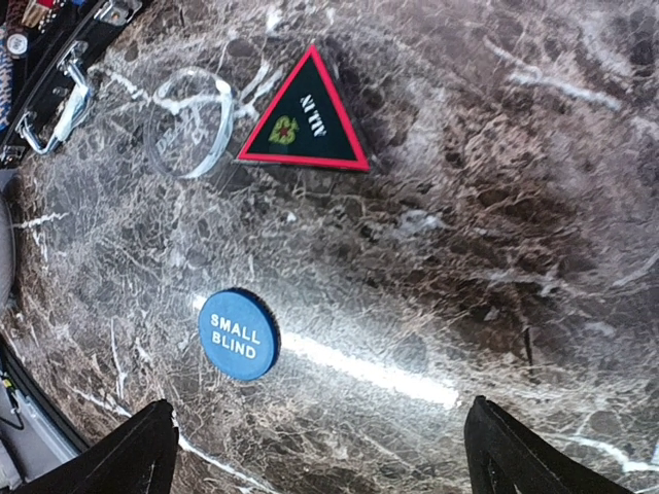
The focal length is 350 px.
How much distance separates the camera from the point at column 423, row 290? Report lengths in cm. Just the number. 13.6
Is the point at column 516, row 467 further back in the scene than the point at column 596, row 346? Nope.
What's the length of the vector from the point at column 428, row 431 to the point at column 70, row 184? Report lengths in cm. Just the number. 29.9
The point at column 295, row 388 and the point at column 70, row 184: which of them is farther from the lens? point at column 70, row 184
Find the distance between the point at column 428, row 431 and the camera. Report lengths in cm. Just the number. 14.0
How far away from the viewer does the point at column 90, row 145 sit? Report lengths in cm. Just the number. 21.7
